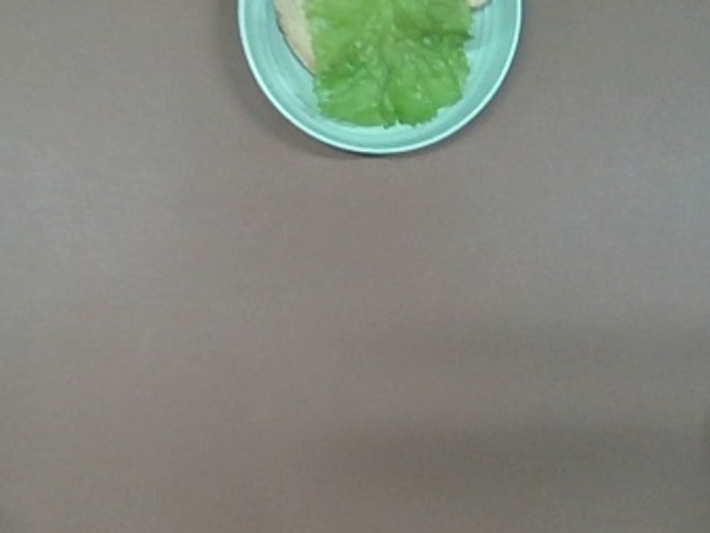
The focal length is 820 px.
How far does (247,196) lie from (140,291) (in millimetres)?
107

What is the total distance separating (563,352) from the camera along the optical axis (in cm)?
64.1

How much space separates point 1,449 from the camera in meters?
0.589

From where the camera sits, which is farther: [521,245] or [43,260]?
[521,245]

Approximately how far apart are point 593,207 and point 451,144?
4.58 inches

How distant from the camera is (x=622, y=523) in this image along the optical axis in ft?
2.133

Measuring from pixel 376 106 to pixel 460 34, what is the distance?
2.92 inches

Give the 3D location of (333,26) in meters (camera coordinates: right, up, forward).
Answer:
(-0.016, 0.162, 0.576)

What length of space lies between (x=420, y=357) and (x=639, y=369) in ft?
0.554

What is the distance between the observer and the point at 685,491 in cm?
65.6

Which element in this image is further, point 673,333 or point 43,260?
point 673,333

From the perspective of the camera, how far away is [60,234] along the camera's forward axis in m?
0.592

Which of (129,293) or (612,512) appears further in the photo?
(612,512)

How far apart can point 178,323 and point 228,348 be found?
4.3 centimetres

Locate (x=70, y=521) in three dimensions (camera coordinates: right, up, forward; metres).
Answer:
(-0.220, -0.197, 0.596)

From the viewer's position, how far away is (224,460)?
2.001 ft

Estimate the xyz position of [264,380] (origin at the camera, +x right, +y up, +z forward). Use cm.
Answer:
(-6.9, -8.6, 61.2)

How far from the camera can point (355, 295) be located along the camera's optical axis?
0.620m

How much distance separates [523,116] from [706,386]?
251 millimetres

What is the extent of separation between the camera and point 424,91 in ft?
1.982

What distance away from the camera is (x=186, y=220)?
1.979ft
